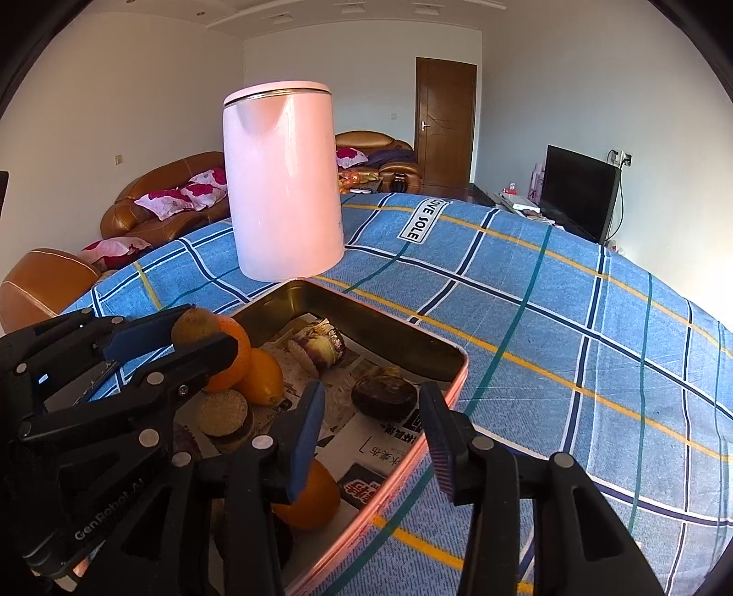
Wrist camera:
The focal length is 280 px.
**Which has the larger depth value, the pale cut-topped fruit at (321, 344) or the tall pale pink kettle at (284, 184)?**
the tall pale pink kettle

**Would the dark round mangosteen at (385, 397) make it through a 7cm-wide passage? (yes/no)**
yes

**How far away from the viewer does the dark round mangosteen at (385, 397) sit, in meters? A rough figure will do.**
0.16m

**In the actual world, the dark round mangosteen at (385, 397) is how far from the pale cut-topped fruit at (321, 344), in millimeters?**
55mm

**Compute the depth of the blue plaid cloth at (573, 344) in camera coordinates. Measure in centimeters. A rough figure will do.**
22cm

